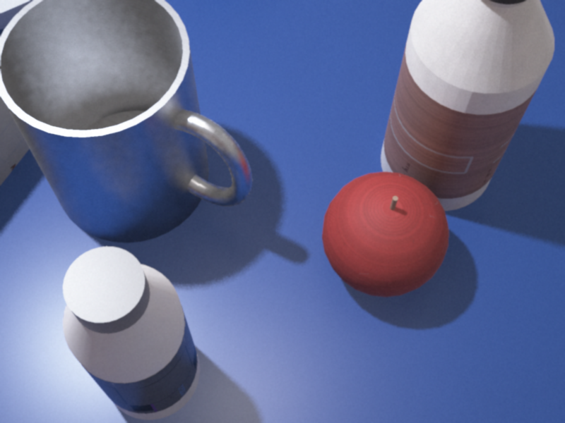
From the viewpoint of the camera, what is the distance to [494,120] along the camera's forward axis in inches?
14.07

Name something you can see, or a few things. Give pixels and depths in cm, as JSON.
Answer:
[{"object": "mug", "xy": [107, 87], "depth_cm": 43.9}, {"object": "bottle", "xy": [130, 333], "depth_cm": 29.7}]

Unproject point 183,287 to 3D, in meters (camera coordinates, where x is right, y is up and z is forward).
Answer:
(-0.053, -0.041, 0.418)

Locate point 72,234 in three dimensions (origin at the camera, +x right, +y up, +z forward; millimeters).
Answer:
(-117, -13, 431)

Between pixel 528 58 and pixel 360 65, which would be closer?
pixel 528 58

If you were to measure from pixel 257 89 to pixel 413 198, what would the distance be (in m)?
0.144

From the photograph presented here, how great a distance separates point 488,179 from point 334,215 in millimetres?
97

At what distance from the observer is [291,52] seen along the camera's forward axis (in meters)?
0.489

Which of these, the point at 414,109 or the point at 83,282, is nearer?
the point at 83,282

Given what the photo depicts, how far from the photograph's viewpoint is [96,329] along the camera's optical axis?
0.944ft

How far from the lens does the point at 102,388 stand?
345 mm

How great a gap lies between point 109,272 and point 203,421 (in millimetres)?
130

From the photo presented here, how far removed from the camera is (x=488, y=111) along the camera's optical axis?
350 mm

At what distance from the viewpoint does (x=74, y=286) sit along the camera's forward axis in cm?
28.6

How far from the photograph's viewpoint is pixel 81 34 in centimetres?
39.5

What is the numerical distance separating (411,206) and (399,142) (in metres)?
0.047

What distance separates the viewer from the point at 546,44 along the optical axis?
1.112ft

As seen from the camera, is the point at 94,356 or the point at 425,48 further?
the point at 425,48
